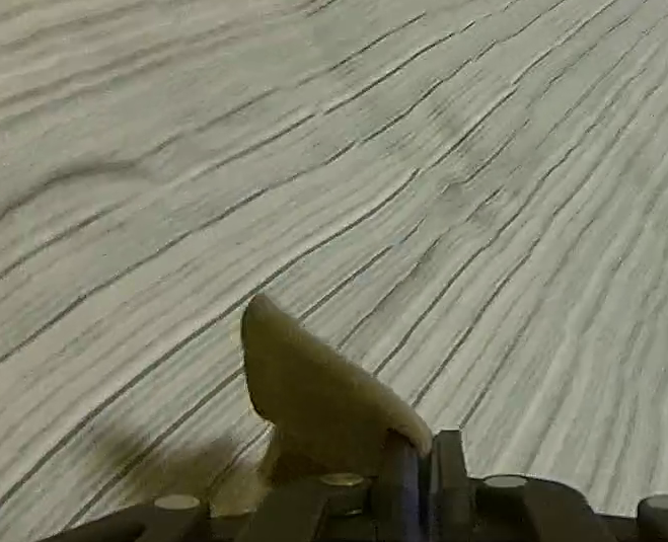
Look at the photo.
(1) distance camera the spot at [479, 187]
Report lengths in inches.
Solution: 14.6 in
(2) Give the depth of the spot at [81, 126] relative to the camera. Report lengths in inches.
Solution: 9.9 in
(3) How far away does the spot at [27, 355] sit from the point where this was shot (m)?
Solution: 0.213 m
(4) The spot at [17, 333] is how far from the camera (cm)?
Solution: 21.4 cm
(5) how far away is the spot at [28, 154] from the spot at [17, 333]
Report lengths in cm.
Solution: 6.0 cm
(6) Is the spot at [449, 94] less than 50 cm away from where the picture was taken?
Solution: yes
